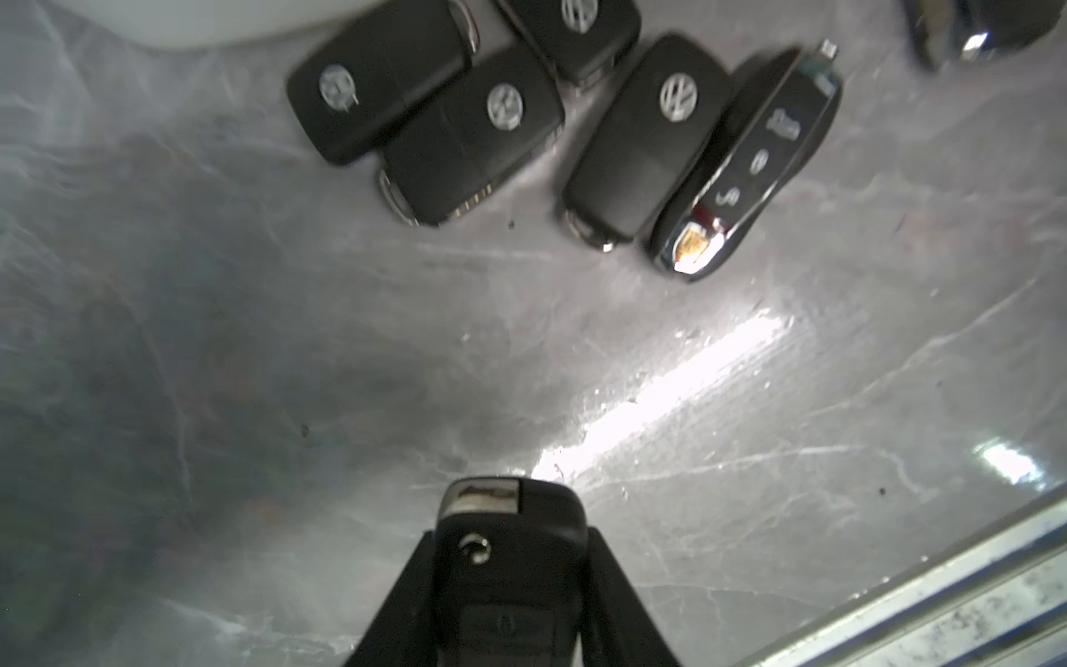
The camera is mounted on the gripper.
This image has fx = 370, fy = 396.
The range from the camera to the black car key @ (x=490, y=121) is 4.9 inches.
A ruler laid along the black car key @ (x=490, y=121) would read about 2.8 inches.
